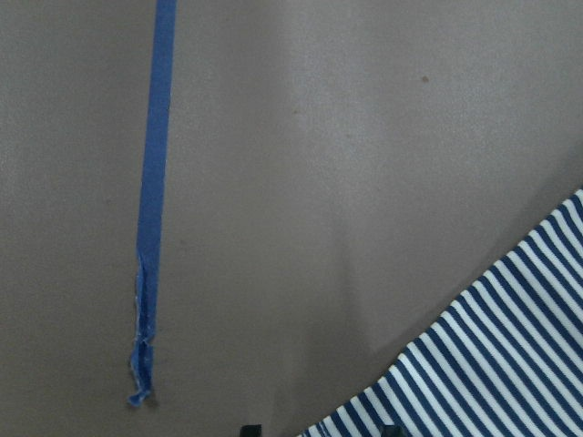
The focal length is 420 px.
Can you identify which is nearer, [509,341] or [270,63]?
[509,341]

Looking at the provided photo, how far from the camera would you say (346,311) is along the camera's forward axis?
17.2cm

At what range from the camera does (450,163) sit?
0.612 ft

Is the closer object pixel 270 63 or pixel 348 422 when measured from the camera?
pixel 348 422

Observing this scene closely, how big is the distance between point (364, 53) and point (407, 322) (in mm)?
123

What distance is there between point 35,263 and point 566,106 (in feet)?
0.80

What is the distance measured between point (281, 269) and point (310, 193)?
0.114 feet

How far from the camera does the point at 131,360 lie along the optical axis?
0.548 feet

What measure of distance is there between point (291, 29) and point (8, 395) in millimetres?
197

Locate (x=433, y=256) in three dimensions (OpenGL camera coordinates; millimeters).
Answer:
(59, -15, -178)

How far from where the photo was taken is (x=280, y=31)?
0.20 metres

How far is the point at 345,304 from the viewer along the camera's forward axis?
0.567 feet

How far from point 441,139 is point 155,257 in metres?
0.13

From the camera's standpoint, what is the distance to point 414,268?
0.580 feet

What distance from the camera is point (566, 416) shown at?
16.0 centimetres

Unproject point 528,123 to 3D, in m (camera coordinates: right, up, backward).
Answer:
(0.107, 0.044, -0.191)

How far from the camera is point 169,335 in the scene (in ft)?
0.56

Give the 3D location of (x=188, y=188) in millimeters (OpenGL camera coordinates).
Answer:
(-45, 14, -183)

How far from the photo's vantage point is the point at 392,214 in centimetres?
18.1

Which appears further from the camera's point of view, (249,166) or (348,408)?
(249,166)
